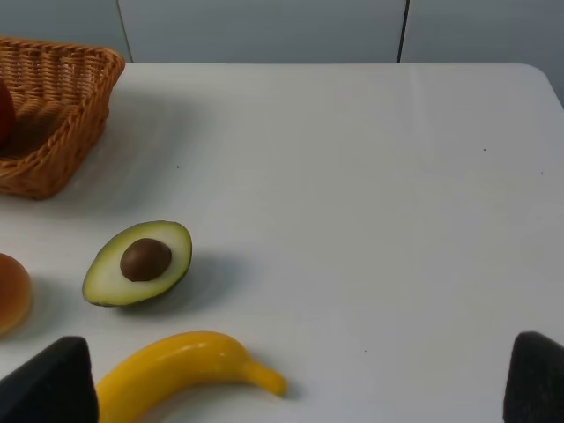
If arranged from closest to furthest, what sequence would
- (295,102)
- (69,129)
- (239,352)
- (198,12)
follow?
(239,352)
(69,129)
(295,102)
(198,12)

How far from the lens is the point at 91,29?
0.755 meters

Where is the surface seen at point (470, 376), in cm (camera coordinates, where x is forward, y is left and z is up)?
(38.5, -13.7, -11.6)

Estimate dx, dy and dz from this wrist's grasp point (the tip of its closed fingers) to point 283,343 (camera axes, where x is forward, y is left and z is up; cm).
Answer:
(28.6, 0.2, -6.7)

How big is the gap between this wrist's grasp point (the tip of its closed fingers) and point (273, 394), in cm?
26.8

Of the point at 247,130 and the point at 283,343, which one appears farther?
the point at 247,130

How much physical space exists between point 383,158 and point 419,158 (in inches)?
1.40

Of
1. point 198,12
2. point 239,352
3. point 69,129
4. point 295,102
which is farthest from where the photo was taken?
point 198,12

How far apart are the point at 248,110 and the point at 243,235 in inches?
6.99

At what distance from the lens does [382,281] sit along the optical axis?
440mm

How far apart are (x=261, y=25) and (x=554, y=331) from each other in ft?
1.739

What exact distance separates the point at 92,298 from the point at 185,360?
0.317 feet

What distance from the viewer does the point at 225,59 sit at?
774mm

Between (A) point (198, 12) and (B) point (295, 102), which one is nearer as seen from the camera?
(B) point (295, 102)

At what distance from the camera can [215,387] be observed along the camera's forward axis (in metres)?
0.384

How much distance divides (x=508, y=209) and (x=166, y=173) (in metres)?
0.326

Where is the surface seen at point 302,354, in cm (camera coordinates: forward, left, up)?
(39.9, -1.7, -10.4)

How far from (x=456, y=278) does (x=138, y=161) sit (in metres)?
0.323

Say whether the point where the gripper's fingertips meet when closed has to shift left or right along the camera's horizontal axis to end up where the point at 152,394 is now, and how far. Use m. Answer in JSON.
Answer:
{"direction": "left", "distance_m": 0.089}

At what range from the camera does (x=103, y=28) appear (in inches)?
29.63

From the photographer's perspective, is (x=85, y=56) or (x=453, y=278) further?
(x=85, y=56)

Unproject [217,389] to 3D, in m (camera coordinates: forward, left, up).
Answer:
(0.383, 0.045, -0.124)

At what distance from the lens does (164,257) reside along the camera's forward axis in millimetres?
411

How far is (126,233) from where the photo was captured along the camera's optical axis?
432 millimetres

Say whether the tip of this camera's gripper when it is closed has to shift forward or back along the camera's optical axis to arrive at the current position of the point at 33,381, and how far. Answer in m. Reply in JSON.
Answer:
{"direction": "back", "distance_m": 0.023}

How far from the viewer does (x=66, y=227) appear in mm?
485

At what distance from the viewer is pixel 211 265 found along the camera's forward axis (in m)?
0.454
